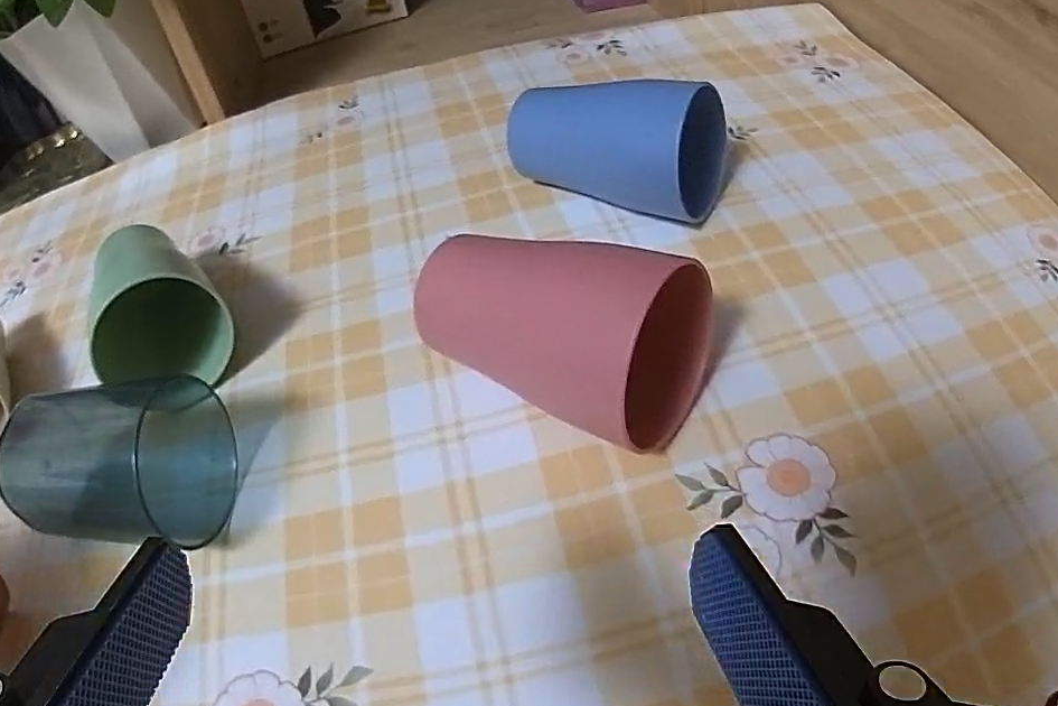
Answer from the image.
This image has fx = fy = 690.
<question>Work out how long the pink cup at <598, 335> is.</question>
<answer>0.120 m</answer>
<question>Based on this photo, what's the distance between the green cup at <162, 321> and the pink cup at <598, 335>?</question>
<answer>0.247 m</answer>
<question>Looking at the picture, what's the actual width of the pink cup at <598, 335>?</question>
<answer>0.064 m</answer>
